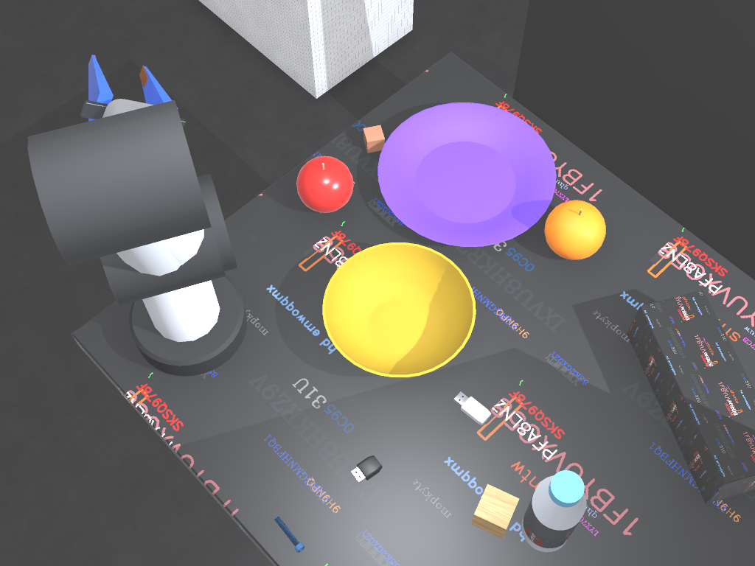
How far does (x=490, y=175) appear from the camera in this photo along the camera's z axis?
1.183 m

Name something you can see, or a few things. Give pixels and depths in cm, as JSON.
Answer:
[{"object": "block", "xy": [495, 511], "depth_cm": 94.5}, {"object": "box", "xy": [700, 390], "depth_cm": 97.2}]

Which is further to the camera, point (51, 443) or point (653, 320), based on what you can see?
point (51, 443)

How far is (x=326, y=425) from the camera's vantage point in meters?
1.027

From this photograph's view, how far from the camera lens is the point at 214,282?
42.31 inches

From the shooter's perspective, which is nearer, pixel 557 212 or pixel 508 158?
pixel 557 212

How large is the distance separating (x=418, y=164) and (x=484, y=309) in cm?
21.3

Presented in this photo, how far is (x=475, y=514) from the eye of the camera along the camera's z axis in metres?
0.943

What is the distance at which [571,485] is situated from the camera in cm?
85.4

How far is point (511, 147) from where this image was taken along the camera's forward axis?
119.8cm

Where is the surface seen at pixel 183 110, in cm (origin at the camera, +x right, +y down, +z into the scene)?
(-42.6, -37.8, 210.9)

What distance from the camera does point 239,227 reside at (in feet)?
3.781

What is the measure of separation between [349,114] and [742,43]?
1083 mm

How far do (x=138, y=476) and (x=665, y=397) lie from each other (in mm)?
1022

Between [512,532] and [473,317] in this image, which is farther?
[473,317]

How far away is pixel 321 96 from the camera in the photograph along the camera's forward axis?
2127 millimetres

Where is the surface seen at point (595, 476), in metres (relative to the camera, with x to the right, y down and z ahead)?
(0.226, 0.201, 0.997)

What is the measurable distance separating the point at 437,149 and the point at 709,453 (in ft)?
1.614
